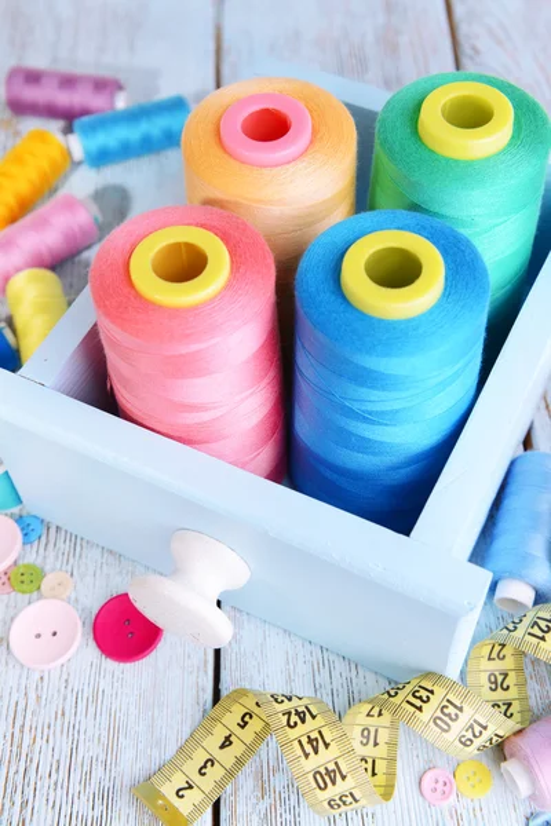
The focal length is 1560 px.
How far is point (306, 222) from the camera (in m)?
0.48
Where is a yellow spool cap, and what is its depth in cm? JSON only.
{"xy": [393, 274], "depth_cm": 45.8}
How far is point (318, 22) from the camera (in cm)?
70.3
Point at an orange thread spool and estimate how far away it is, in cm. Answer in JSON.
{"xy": [278, 186], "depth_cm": 47.0}
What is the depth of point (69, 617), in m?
0.52
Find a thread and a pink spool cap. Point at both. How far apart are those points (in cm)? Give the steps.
Thread: at (385, 368), depth ≈ 43.8 cm
Pink spool cap: at (266, 130), depth ≈ 49.3 cm
Gap across the image ≈ 8.4 cm
Depth gap = 49.3 - 43.8 = 5.5 cm
Straight-line distance = √(gap across the image² + depth gap²) = √(8.4² + 5.5²) = 10.0 cm
